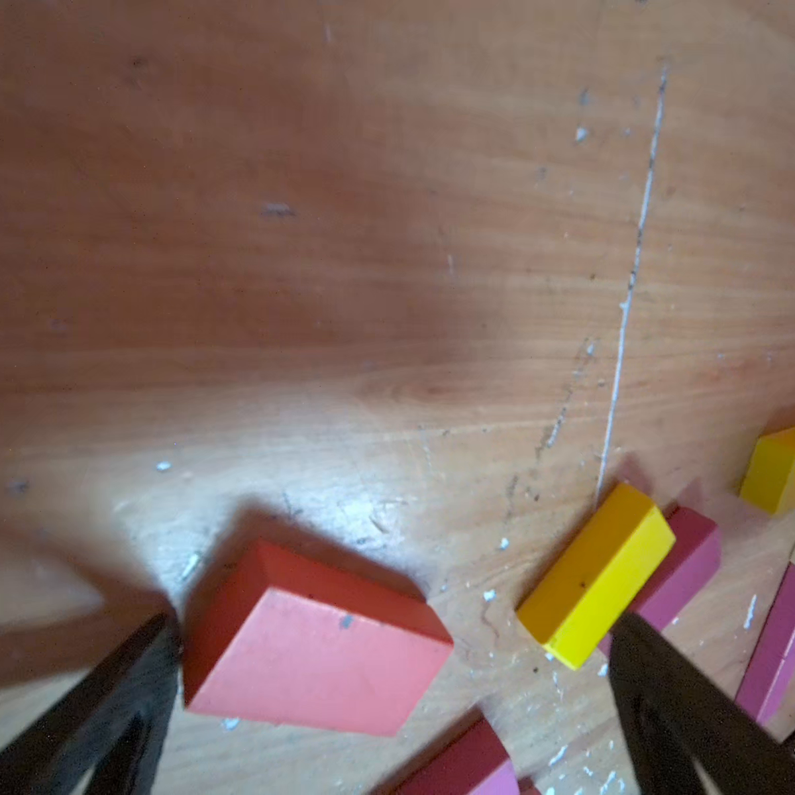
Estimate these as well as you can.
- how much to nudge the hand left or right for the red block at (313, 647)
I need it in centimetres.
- Approximately 1.7 centimetres to the left.
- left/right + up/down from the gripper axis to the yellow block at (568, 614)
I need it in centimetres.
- You'd move 5.6 centimetres to the right and 3.6 centimetres down.
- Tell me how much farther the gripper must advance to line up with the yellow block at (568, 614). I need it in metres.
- Around 0.032 metres to go.
